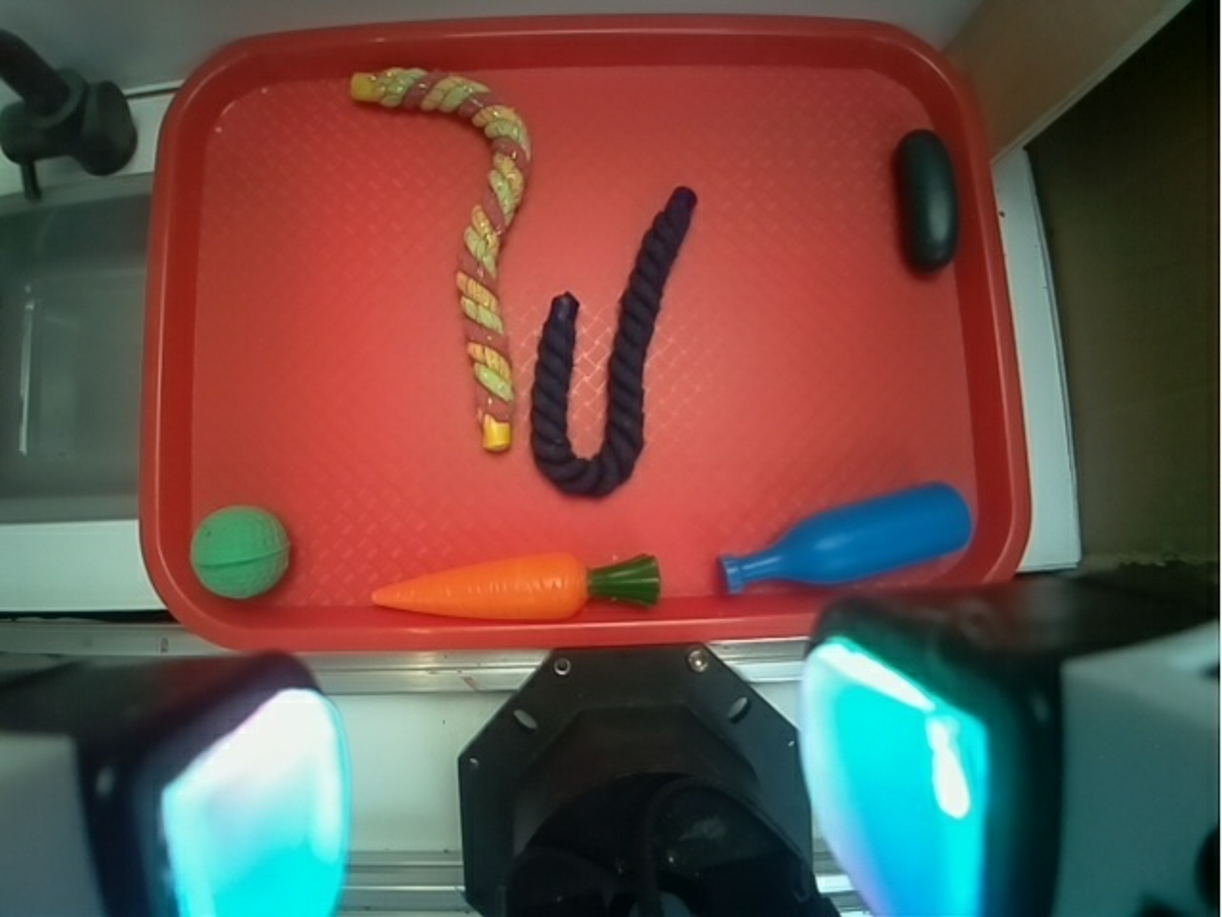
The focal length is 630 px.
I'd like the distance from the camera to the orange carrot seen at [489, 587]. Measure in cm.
~27.7 cm.

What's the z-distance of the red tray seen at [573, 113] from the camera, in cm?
~31.4 cm.

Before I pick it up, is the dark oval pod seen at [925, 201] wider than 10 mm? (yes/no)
Yes.

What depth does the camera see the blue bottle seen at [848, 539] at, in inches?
~10.6 in.

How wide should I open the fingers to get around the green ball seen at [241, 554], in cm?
~4.3 cm.

